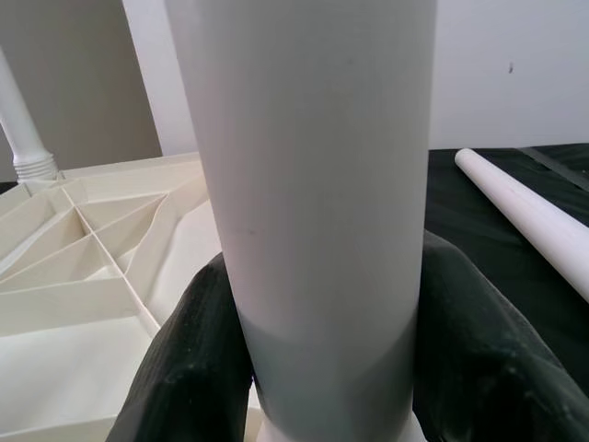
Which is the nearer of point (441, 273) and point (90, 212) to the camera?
point (441, 273)

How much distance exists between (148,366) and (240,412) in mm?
19

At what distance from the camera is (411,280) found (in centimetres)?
6.1

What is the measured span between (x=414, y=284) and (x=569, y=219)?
263mm

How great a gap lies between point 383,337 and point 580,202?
16.33 inches

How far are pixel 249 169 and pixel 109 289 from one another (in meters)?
0.251

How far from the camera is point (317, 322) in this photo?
5.7cm

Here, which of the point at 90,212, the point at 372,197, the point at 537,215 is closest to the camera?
the point at 372,197

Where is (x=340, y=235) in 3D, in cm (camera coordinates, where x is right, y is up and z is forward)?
(0.7, -0.2, 5.3)

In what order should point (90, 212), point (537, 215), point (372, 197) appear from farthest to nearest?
point (90, 212)
point (537, 215)
point (372, 197)

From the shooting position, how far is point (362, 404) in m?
0.065

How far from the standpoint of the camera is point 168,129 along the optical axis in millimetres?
563

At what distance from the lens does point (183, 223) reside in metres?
0.380

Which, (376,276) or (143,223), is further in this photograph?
(143,223)

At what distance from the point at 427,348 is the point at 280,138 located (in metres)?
0.044

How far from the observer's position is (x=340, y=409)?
6.5cm

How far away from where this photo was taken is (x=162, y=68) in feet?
1.750

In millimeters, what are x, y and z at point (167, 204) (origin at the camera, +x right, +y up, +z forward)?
(-128, 14, 378)

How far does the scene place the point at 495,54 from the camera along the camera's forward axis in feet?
1.495

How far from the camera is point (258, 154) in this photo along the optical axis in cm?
5.2

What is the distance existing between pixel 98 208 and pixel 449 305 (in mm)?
397

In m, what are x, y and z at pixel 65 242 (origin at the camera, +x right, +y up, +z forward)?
(-0.218, -0.023, 0.355)
